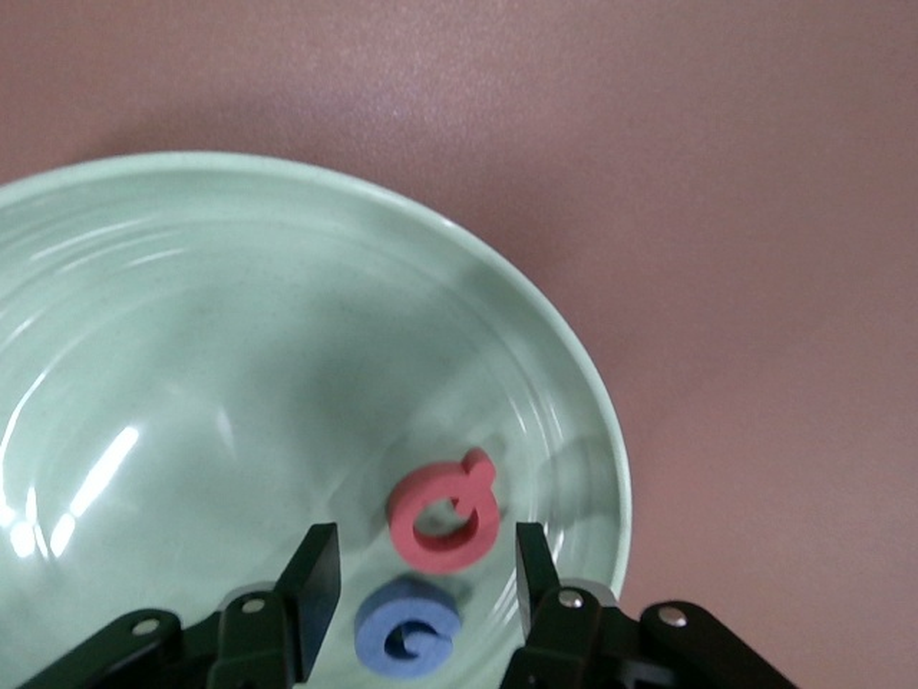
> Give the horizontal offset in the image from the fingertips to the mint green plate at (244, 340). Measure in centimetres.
Roughly 4.6 cm left for the mint green plate at (244, 340).
